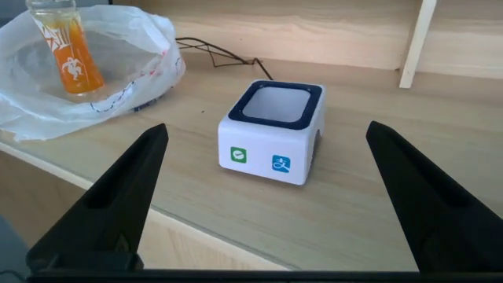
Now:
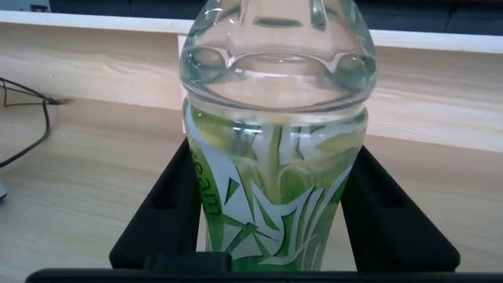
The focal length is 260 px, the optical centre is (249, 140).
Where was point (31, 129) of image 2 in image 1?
hidden
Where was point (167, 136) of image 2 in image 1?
[386, 89]
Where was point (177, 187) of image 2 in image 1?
on the gripper
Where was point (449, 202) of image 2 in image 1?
out of view
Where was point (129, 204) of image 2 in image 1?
[424, 142]
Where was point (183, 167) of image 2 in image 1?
on the gripper
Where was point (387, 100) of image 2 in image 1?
out of view
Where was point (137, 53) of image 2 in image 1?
[335, 11]
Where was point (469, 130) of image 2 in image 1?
out of view
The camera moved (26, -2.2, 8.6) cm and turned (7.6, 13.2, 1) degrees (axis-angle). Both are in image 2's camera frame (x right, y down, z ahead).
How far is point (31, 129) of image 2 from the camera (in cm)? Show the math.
Match in image 1: hidden, so can't triangulate
Depth ~ 42.6 cm
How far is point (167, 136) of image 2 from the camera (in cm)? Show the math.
Match in image 1: (386, 89)
Lens distortion: small
Without the rotation = (386, 89) rotated by (-7.6, -13.2, -1) degrees = (315, 125)
Shift in x = 315 - 167 = 148 px
Pixels from centre = 315 - 249 = 66 px
Depth = (focal length * move right - pixels from centre * move ahead) / shift = (260 * 26 - 66 * 8.6) / 148 = (6760 - 567.6) / 148 = 6192.4 / 148 = 41.8 cm
